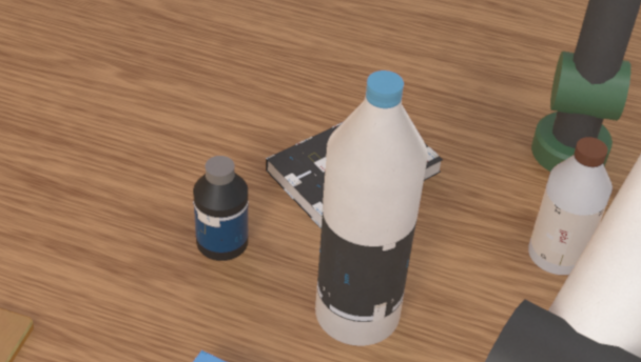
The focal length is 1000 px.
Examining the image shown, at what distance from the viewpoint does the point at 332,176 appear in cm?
86.9

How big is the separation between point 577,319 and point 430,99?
0.849 metres

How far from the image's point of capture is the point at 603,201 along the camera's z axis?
101.6 centimetres

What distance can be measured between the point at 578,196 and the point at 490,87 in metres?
0.327

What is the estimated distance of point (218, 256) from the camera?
107.4 cm

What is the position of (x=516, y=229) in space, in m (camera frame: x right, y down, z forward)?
(0.220, 0.055, 1.132)

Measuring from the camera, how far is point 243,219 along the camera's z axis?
1.050 meters

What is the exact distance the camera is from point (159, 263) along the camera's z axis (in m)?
1.073

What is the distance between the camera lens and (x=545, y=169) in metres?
1.202

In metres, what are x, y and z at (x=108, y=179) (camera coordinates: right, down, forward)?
(-0.249, -0.002, 1.157)

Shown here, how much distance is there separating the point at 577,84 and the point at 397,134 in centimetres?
36.0

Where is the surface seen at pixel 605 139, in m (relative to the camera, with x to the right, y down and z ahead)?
(0.336, -0.049, 1.192)

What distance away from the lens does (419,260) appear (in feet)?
3.590

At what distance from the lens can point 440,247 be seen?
43.64 inches

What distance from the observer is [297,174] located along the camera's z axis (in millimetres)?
1147
